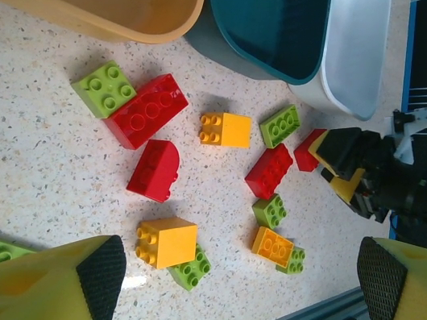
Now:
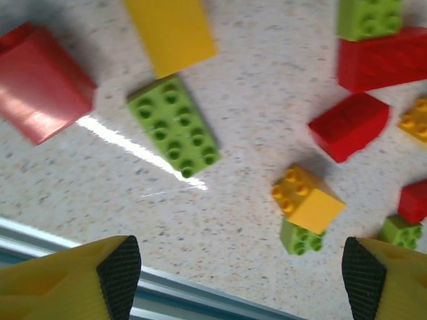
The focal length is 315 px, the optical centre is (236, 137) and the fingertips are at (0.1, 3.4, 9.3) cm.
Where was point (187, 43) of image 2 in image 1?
out of view
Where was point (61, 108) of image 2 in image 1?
out of view
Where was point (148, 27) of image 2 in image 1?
out of view
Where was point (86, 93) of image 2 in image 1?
out of view
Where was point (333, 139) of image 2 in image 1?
[146, 187]
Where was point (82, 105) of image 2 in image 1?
out of view
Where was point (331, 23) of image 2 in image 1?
[88, 112]
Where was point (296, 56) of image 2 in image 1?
[76, 150]
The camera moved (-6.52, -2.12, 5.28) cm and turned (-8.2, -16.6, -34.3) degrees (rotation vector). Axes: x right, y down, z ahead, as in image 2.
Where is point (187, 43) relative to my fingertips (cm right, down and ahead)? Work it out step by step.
In image 1: out of view, so can't triangulate
Estimated depth ≈ 14.2 cm
Right of the camera = (x - centre x) × depth / focal length = (187 - 236) × 14.2 / 315 = -2.2 cm
Down from the camera = (y - centre y) × depth / focal length = (43 - 137) × 14.2 / 315 = -4.2 cm
From the fingertips = (right, down, depth) - fingertips = (-2.2, -4.2, 14.2) - (0.1, 3.4, 9.3) = (-2.3, -7.6, 4.9) cm
If I closed now, would that point be between the fingertips? no
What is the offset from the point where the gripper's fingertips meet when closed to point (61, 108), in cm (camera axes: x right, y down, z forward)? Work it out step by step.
In image 1: out of view, so can't triangulate
Estimated depth ≈ 13.7 cm
Right of the camera = (x - centre x) × depth / focal length = (61 - 236) × 13.7 / 315 = -7.6 cm
Down from the camera = (y - centre y) × depth / focal length = (108 - 137) × 13.7 / 315 = -1.3 cm
From the fingertips = (right, down, depth) - fingertips = (-7.6, -1.3, 13.7) - (0.1, 3.4, 9.3) = (-7.7, -4.7, 4.4) cm
If I closed now, would that point be between the fingertips? no
